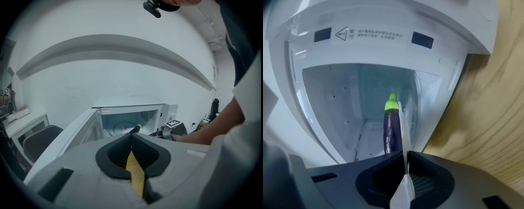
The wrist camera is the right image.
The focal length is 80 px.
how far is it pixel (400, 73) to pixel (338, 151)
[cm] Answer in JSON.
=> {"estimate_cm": 30.3}
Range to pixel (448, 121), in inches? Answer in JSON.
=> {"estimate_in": 4.8}
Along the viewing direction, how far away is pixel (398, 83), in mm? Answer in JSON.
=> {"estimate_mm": 308}
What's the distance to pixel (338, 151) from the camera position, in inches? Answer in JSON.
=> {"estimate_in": 6.1}
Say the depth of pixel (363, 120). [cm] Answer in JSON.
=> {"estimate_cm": 39.4}
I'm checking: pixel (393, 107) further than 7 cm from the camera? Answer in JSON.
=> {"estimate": true}
